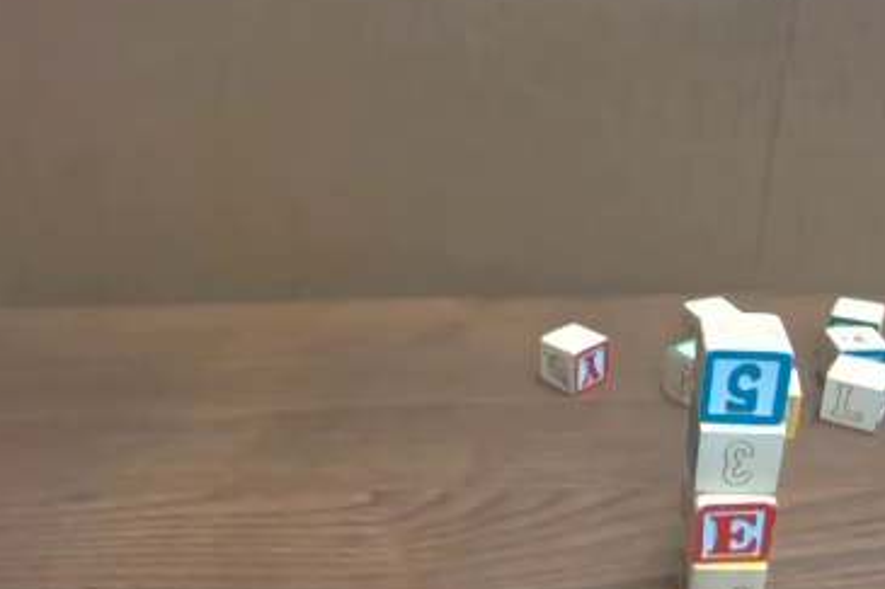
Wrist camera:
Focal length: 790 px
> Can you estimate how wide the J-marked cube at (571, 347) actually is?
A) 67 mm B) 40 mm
B
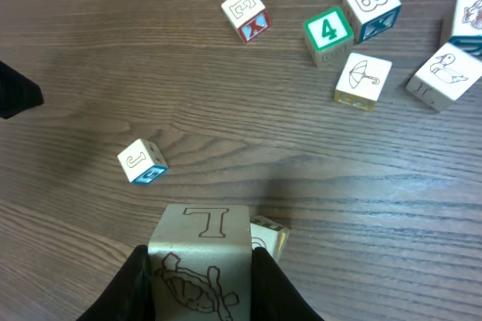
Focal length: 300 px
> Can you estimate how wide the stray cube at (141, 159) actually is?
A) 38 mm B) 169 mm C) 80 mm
A
